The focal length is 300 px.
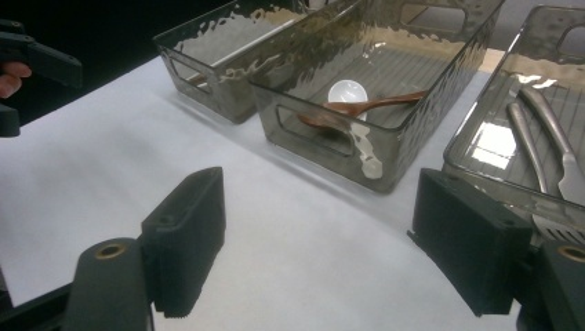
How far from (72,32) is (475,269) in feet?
2.254

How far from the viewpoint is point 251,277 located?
23.1 cm

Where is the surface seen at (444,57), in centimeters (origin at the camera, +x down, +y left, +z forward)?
(-14.4, -20.2, 39.5)

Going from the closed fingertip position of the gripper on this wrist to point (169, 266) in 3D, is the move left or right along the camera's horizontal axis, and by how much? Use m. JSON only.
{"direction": "left", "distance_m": 0.035}

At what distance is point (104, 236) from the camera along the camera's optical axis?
27.9 centimetres

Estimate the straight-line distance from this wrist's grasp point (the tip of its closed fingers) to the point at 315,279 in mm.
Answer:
136

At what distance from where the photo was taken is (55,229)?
29.4cm

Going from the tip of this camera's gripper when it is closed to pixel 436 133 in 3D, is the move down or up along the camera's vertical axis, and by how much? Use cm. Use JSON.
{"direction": "up", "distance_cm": 4.0}

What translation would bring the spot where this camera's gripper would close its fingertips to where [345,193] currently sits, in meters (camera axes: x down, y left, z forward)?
(0.019, -0.040, 0.160)

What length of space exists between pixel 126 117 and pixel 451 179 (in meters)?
0.431

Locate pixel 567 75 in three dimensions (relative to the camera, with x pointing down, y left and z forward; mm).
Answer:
(-99, -301, 326)

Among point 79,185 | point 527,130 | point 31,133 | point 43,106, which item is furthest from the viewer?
point 43,106

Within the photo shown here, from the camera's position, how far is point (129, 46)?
604 millimetres

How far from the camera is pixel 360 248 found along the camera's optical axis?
234 millimetres

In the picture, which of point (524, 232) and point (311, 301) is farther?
point (311, 301)

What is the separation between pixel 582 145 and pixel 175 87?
471 millimetres

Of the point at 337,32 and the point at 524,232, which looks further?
the point at 337,32

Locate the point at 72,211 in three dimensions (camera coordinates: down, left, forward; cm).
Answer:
(4.7, 22.7, 30.7)

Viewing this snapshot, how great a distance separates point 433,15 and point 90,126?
1.589 feet

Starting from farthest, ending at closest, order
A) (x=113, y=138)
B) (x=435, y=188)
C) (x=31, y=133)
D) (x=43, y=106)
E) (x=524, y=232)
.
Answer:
(x=43, y=106)
(x=31, y=133)
(x=113, y=138)
(x=435, y=188)
(x=524, y=232)

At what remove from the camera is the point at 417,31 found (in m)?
0.405

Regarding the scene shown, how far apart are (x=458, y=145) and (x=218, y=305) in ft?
0.673

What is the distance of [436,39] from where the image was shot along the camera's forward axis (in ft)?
1.301

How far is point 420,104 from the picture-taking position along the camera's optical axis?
0.223m

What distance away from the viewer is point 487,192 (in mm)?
178

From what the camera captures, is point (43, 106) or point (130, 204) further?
point (43, 106)

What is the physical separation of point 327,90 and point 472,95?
0.166m
